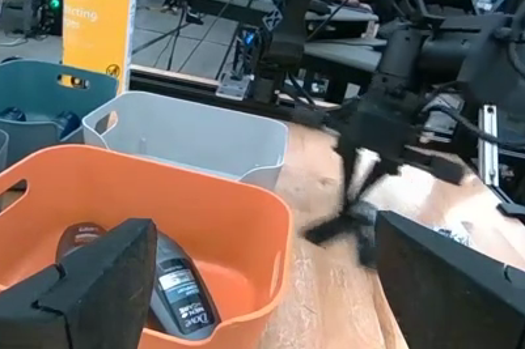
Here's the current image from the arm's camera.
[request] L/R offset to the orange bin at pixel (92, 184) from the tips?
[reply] From here, 12.2 centimetres left.
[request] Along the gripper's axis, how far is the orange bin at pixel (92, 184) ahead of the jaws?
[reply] Approximately 22.7 centimetres.
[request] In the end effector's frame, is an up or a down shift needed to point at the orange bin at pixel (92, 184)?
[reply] Move down.
